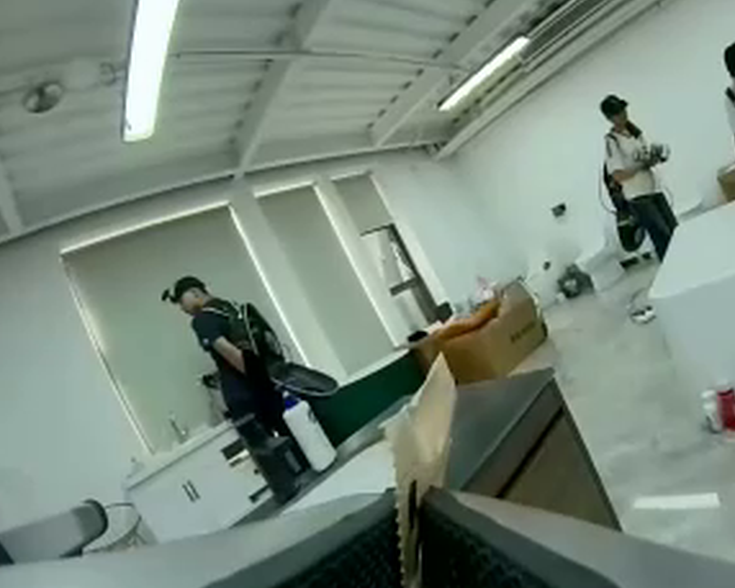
need distance the surface at <142, 57> to the surface at <230, 14>
Use meters.
0.7 m
Along the viewing direction, how far away is the surface at <230, 14> (meters)?
2.1 m
Looking at this photo, what's the depth of the surface at <551, 378> (meters)?
0.7 m
Estimate how far from the lens the surface at <83, 183> is. Use meters.
2.8 m
